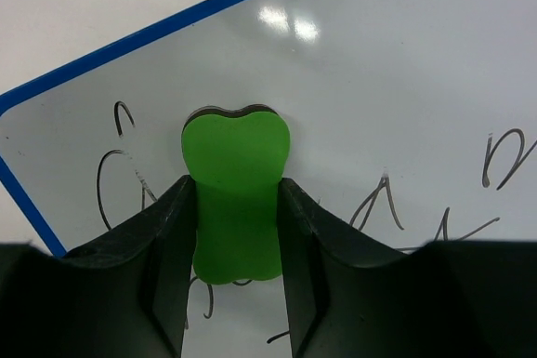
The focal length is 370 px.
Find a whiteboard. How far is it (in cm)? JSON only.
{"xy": [388, 79], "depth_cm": 15.9}
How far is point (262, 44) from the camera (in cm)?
16.0
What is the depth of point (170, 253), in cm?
9.2
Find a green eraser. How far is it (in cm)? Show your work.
Location: (237, 144)
Edge pixels: (233, 111), (249, 281)
Span in pixels = √((249 - 233)² + (281 - 111)²) = 171 px
Actual span ≈ 6.8 cm
Distance from the camera = focal length × actual span / span in pixels = 370 × 6.8 / 171 = 14.7 cm
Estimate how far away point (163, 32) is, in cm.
16.2
